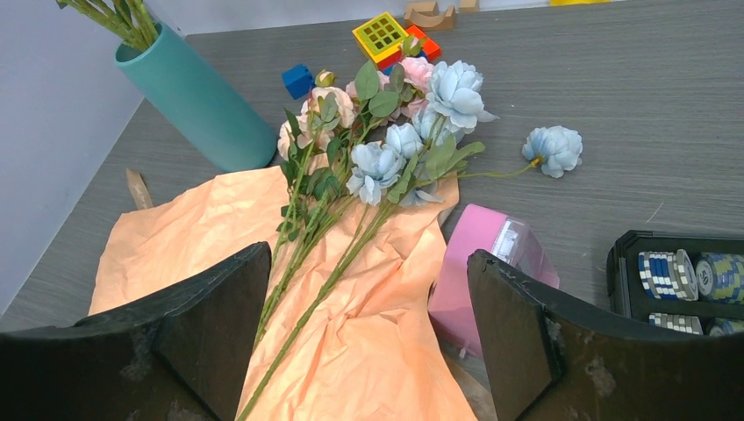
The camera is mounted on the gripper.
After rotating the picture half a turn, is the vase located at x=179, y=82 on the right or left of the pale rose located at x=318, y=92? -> right
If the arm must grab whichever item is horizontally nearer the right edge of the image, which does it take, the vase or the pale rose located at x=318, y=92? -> the pale rose
